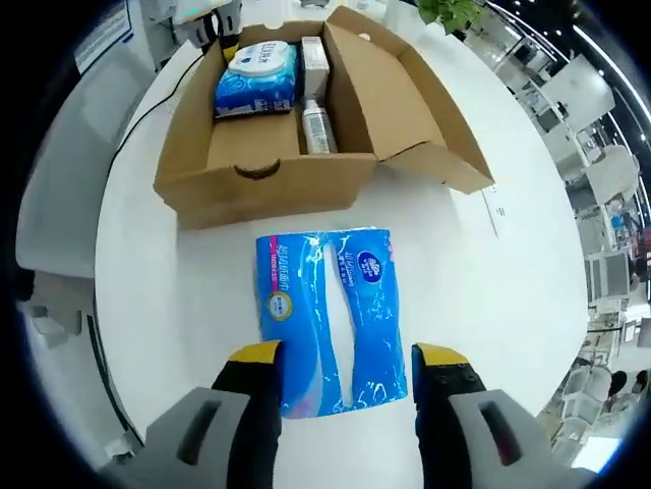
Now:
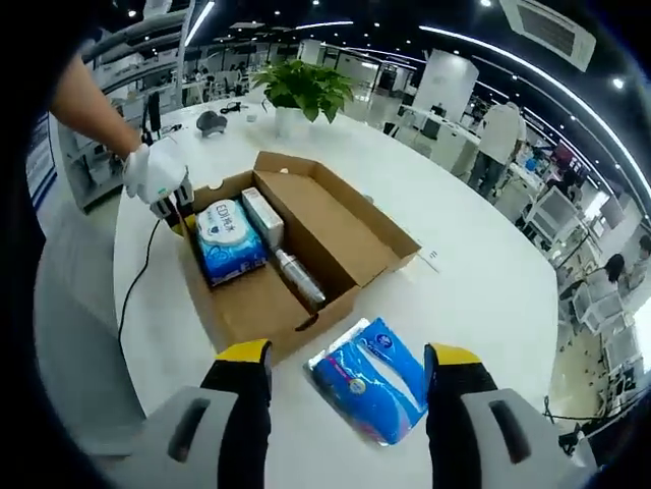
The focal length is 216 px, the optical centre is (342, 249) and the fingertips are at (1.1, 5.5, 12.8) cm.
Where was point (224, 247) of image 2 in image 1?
[245, 76]
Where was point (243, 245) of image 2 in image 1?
[267, 78]
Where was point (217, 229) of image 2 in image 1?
[248, 60]
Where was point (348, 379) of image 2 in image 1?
[275, 286]
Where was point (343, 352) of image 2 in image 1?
[293, 242]
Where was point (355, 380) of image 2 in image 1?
[282, 295]
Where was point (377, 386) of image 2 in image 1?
[307, 323]
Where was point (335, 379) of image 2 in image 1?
[263, 274]
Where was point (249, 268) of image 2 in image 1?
[266, 109]
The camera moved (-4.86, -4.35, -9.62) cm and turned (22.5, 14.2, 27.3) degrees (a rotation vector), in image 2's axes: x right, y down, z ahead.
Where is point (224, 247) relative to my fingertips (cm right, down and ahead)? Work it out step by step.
Match in image 1: (245, 76)
Lens distortion: too large to triangulate
Estimated depth: about 27.1 cm
Right of the camera: about -16.6 cm
Down from the camera: about -0.3 cm
From the fingertips = (right, down, depth) - fingertips = (-16.6, -0.3, 27.1) - (1.1, 5.5, 12.8) = (-17.7, -5.8, 14.3) cm
Would the fingertips close on that exact spot? no
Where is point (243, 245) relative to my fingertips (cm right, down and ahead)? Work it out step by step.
Match in image 1: (267, 78)
Lens distortion: too large to triangulate
Estimated depth: about 28.1 cm
Right of the camera: about -13.9 cm
Down from the camera: about -0.6 cm
From the fingertips = (right, down, depth) - fingertips = (-13.9, -0.6, 28.1) - (1.1, 5.5, 12.8) = (-15.0, -6.1, 15.3) cm
Would the fingertips close on that exact spot? no
